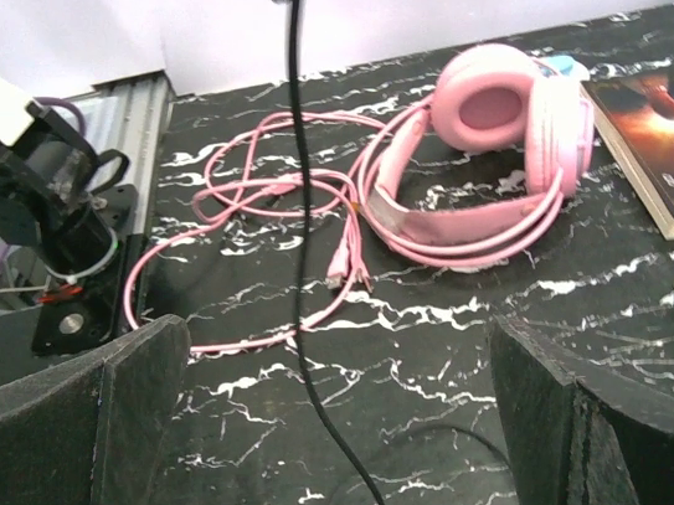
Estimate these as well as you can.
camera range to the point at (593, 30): 25.5 inches
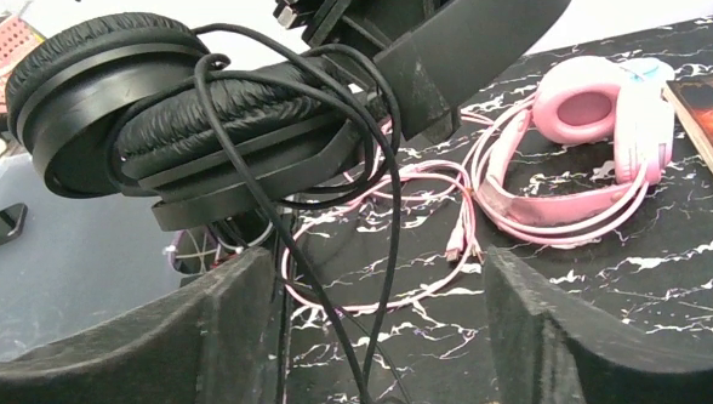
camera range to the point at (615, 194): 18.4 inches
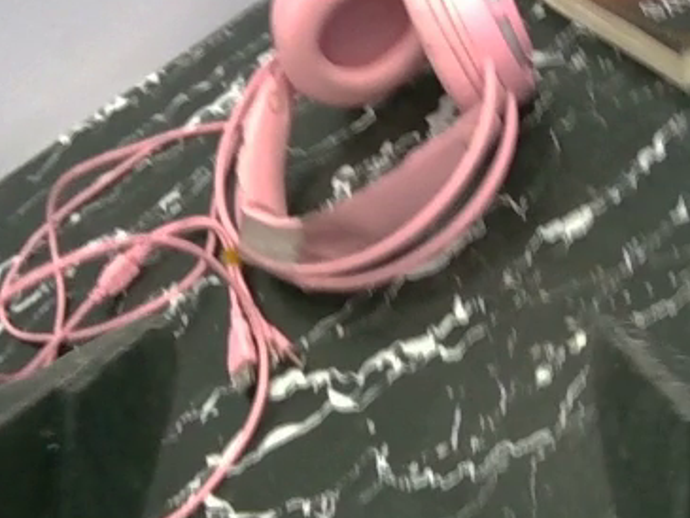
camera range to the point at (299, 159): 20.6 inches
